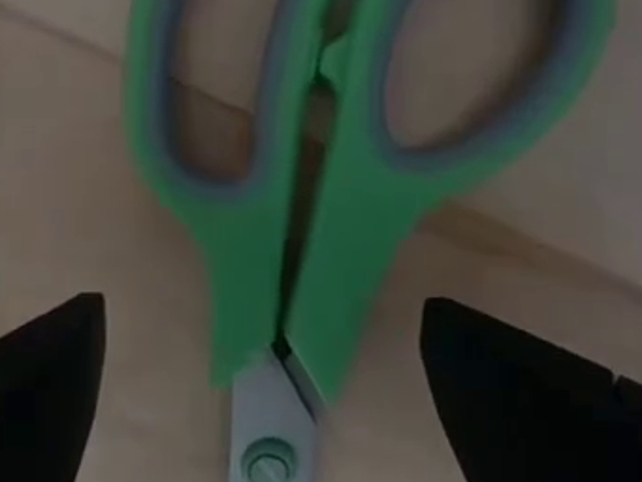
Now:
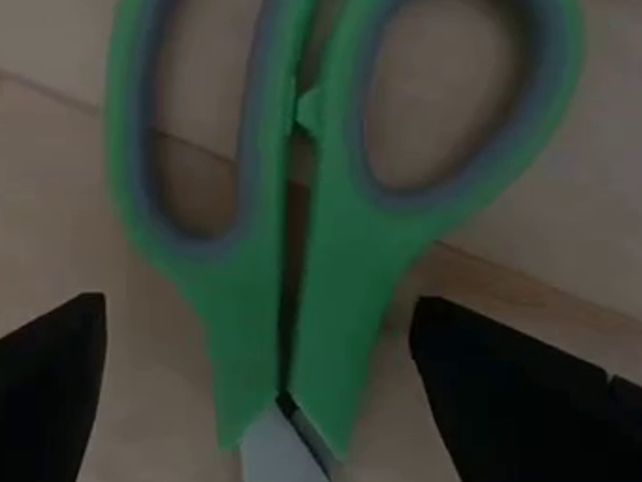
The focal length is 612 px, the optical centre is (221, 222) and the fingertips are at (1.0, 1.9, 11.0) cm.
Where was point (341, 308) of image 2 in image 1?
[344, 260]
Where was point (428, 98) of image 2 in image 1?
[449, 59]
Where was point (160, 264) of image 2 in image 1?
[171, 205]
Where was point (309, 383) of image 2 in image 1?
[305, 331]
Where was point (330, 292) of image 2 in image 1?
[336, 245]
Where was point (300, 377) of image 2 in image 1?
[296, 324]
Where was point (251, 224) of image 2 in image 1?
[263, 176]
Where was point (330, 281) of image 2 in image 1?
[337, 234]
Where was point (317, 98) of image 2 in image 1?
[343, 50]
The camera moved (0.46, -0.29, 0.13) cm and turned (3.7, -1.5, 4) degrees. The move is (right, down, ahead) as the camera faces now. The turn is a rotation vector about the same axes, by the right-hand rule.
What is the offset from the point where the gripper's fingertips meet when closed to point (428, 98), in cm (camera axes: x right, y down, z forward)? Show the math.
Same point in image 1: (449, 59)
Lens distortion: small
Corrected for the turn = (449, 59) rotated by (-3.7, 1.5, -4) degrees = (453, 83)
Disparity in x = 453 - 428 = 25 px
Pixels from centre = 453 - 221 = 232 px
Depth = (focal length × move right - pixels from centre × move ahead) / disparity = (612 × 0.46 - 232 × 0.13) / 25 = (281.52 - 30.16) / 25 = 251.36 / 25 = 10.1 cm
Right of the camera = (x - centre x) × depth / focal length = (428 - 221) × 10.1 / 612 = 3.4 cm
Down from the camera = (y - centre y) × depth / focal length = (98 - 222) × 10.1 / 612 = -2.0 cm
Offset = (right, down, depth) - fingertips = (3.4, -2.0, 10.1) - (1.0, 1.9, 11.0) = (2.4, -3.9, -0.9) cm
Between the fingers? no
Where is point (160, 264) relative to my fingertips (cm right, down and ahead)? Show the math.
Same point in image 1: (171, 205)
Lens distortion: small
Corrected for the turn = (171, 205) rotated by (-3.7, 1.5, -4) degrees = (187, 247)
Disparity in x = 187 - 160 = 27 px
Pixels from centre = 187 - 221 = -34 px
Depth = (focal length × move right - pixels from centre × move ahead) / disparity = (612 × 0.46 - (-34) × 0.13) / 27 = (281.52 - (-4.42)) / 27 = 285.94 / 27 = 10.6 cm
Right of the camera = (x - centre x) × depth / focal length = (160 - 221) × 10.6 / 612 = -1.1 cm
Down from the camera = (y - centre y) × depth / focal length = (264 - 222) × 10.6 / 612 = 0.7 cm
Offset = (right, down, depth) - fingertips = (-1.1, 0.7, 10.6) - (1.0, 1.9, 11.0) = (-2.1, -1.2, -0.4) cm
Between the fingers? maybe
